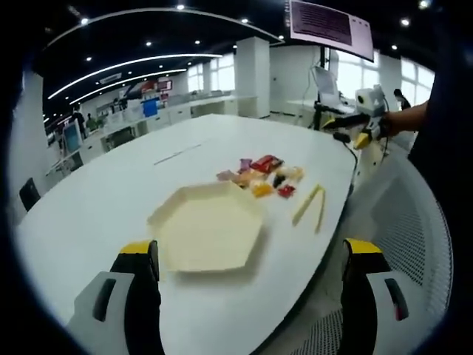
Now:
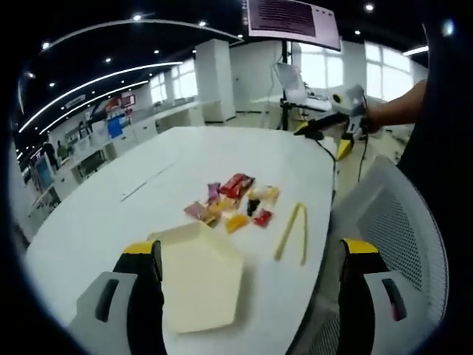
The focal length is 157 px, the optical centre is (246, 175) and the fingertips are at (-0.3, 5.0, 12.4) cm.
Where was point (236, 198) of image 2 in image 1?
[265, 172]
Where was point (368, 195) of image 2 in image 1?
[382, 185]
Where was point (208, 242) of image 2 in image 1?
[234, 199]
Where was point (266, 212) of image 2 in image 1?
[289, 187]
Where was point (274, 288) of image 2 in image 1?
[287, 248]
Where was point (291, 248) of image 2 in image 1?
[308, 218]
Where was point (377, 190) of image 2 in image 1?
[390, 179]
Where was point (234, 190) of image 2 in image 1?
[264, 166]
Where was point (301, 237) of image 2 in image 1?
[317, 212]
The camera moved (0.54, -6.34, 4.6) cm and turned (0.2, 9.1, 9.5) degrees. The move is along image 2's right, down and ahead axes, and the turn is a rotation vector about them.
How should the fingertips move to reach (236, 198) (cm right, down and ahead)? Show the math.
In image 1: (265, 172)
Lens distortion: small
Without the rotation = (265, 172) rotated by (-0.2, -9.1, -9.5) degrees = (239, 172)
Parallax in y = 172 - 198 = -26 px
Pixels from centre = 172 - 175 = -3 px
Depth = (focal length * move down - pixels from centre * move ahead) / parallax = (157 * (-6.34) - (-3) * 4.6) / (-26) = (-995.38 - (-13.8)) / (-26) = -981.58 / (-26) = 37.8 cm
Right of the camera = (x - centre x) * depth / focal length = (236 - 246) * 37.8 / 157 = -2.4 cm
Down from the camera = (y - centre y) * depth / focal length = (198 - 175) * 37.8 / 157 = 5.5 cm
From the fingertips = (right, down, depth) - fingertips = (-2.4, 5.5, 37.8) - (-0.3, 5.0, 12.4) = (-2.1, 0.5, 25.4) cm
Between the fingers? no
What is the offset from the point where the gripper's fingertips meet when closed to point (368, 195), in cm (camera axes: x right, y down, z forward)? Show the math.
In image 1: (382, 185)
Lens distortion: too large to triangulate
Depth: about 22.2 cm
Right of the camera: about 22.4 cm
Down from the camera: about 3.6 cm
From the fingertips = (right, down, depth) - fingertips = (22.4, 3.6, 22.2) - (-0.3, 5.0, 12.4) = (22.7, -1.4, 9.8) cm
Between the fingers? no
